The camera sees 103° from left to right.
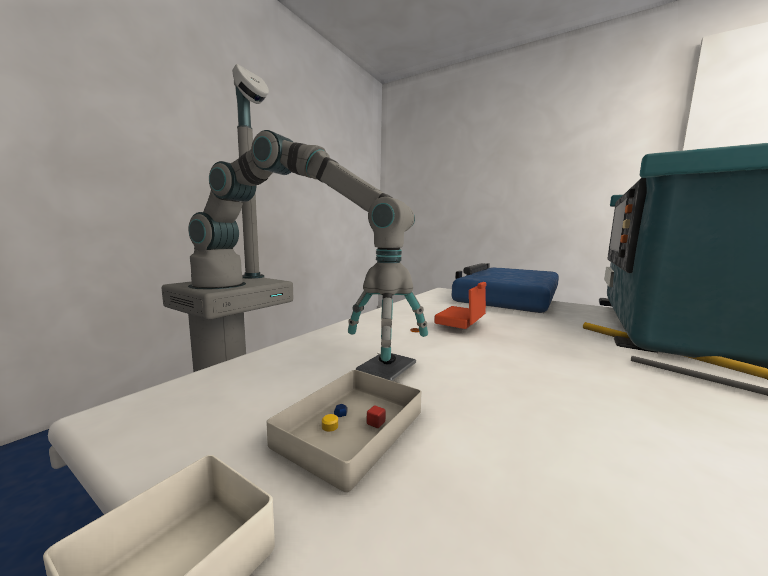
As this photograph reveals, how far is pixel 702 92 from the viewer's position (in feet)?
7.865

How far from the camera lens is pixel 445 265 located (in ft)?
12.449

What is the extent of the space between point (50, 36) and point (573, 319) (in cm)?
282.4

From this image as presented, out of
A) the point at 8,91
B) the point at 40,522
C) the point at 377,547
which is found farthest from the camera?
the point at 8,91

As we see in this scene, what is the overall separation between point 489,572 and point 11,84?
2508mm

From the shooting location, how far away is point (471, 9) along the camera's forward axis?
260.2cm

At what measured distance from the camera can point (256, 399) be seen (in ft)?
1.969

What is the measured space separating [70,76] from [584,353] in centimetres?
266.9

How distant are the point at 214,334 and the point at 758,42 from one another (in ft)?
13.135

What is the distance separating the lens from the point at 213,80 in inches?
86.26

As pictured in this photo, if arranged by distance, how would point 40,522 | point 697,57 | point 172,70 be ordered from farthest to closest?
point 697,57 > point 172,70 > point 40,522

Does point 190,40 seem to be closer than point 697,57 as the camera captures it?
Yes

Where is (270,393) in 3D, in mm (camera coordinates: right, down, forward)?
(-232, 216, 624)

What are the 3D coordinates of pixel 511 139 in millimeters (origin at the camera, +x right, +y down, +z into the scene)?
(1348, -1570, 3221)

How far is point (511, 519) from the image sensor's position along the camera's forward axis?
35.6 centimetres

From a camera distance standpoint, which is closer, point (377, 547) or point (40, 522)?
point (377, 547)

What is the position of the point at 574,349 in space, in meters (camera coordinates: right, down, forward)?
(0.570, 0.184, 0.911)

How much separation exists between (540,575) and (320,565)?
216 millimetres

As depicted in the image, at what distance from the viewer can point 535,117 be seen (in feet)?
10.105

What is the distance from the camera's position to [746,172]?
747mm

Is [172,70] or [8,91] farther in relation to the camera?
[172,70]

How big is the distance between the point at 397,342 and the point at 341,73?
3.443m

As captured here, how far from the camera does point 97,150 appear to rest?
1.713m
